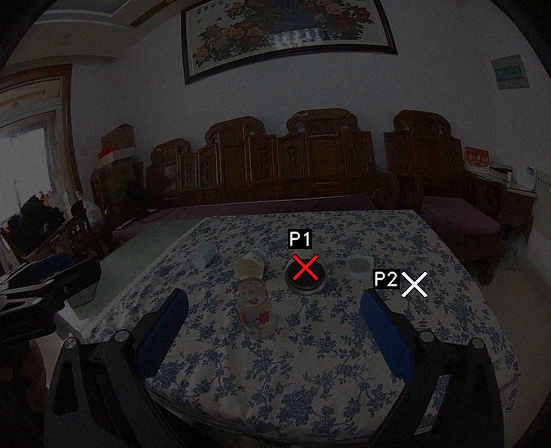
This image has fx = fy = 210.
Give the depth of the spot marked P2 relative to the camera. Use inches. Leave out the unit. 16
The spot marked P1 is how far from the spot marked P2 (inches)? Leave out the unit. 11
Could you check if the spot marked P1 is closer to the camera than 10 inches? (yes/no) No.
